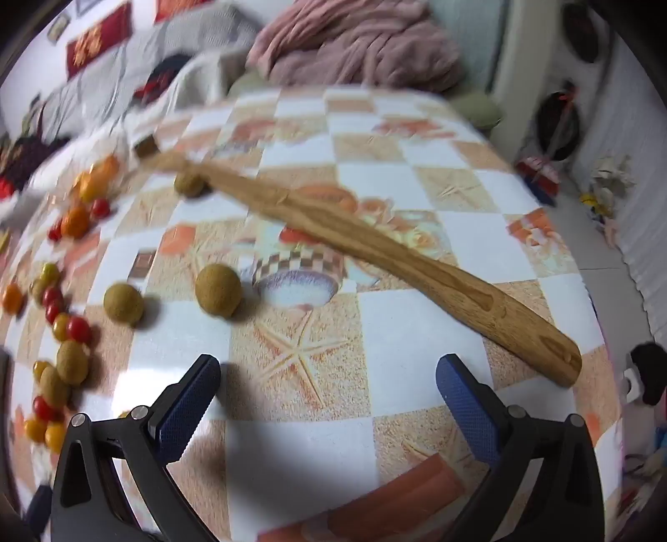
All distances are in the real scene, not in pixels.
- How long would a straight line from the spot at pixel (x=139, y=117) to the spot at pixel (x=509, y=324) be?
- They're about 51.9in apart.
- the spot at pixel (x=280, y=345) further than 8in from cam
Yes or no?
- no
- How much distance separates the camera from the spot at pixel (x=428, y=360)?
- Around 4.6in.
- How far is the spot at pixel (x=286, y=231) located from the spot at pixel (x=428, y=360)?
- About 4.5in apart.
